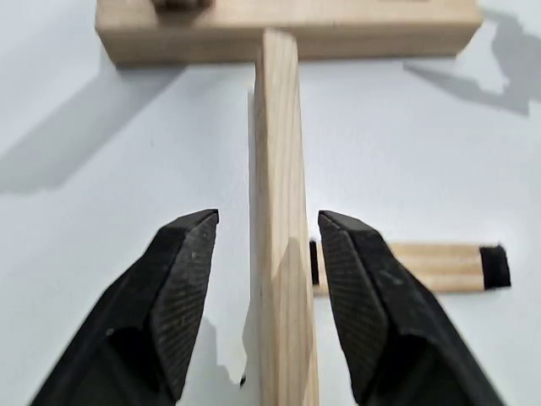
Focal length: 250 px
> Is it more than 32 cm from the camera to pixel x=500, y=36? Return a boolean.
False
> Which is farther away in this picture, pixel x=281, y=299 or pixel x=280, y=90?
Pixel x=280, y=90.
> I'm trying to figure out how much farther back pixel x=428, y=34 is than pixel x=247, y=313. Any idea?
3.1 cm.
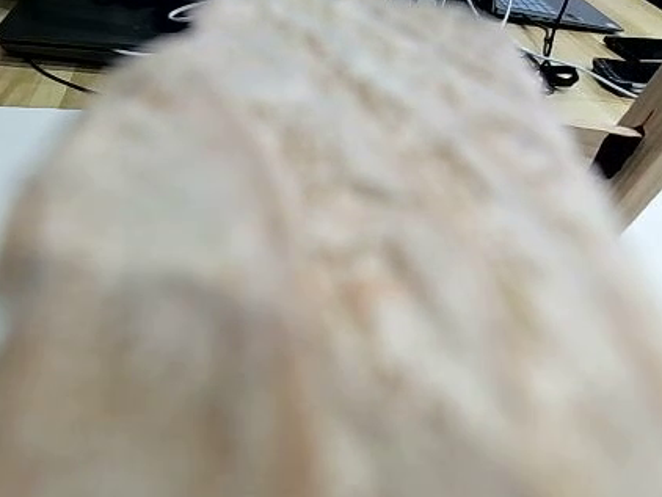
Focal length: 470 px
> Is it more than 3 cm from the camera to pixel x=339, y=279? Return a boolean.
True
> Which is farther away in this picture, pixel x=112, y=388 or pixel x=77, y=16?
Pixel x=77, y=16.
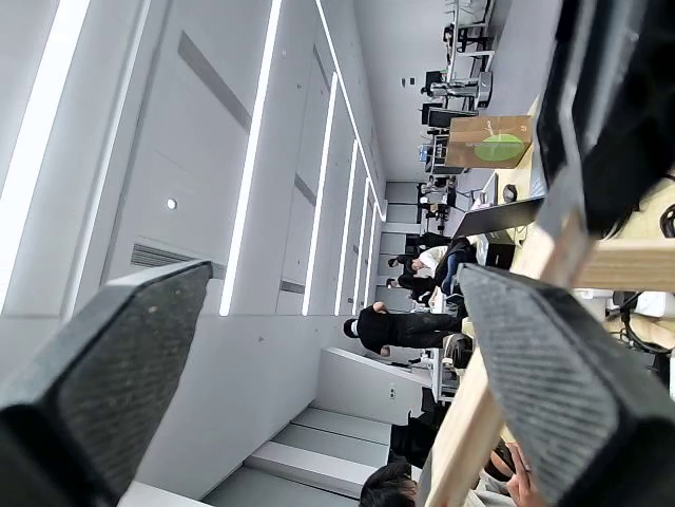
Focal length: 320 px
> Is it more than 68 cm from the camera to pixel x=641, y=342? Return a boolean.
False
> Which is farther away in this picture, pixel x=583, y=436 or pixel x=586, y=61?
Pixel x=586, y=61.
